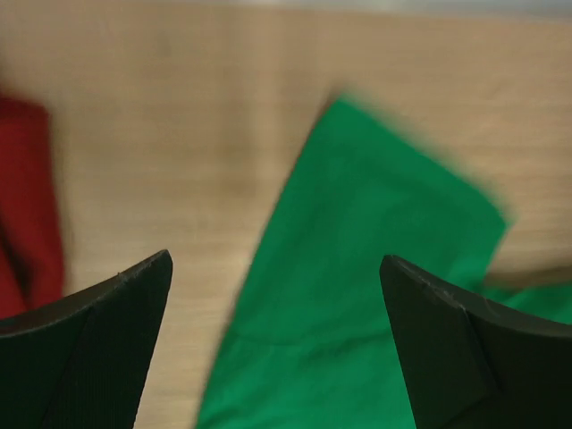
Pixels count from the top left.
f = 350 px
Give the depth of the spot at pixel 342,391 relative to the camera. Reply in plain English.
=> From the viewpoint of this photo, the spot at pixel 342,391 is 0.284 m away.
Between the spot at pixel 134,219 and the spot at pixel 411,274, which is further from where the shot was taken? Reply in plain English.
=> In terms of distance to the camera, between the spot at pixel 411,274 and the spot at pixel 134,219 the larger belongs to the spot at pixel 134,219.
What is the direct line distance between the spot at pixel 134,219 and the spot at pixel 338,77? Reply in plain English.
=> Measured point to point, the spot at pixel 134,219 and the spot at pixel 338,77 are 0.175 m apart.
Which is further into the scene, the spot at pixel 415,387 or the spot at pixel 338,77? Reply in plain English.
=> Between the spot at pixel 338,77 and the spot at pixel 415,387, the one that lies farther from the camera is the spot at pixel 338,77.
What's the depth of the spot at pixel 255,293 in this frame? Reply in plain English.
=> The z-distance from the camera to the spot at pixel 255,293 is 0.260 m.
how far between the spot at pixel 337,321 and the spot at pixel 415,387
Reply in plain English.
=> The straight-line distance between the spot at pixel 337,321 and the spot at pixel 415,387 is 0.164 m.
